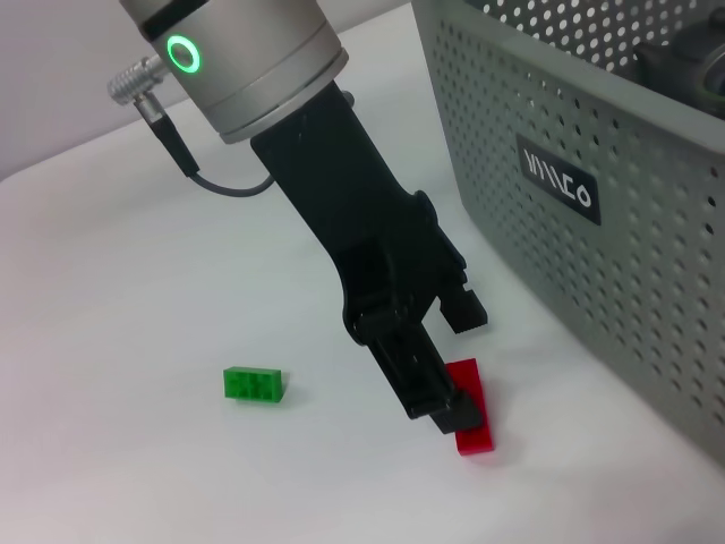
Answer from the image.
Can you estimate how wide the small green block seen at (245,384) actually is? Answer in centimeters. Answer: about 1.6cm
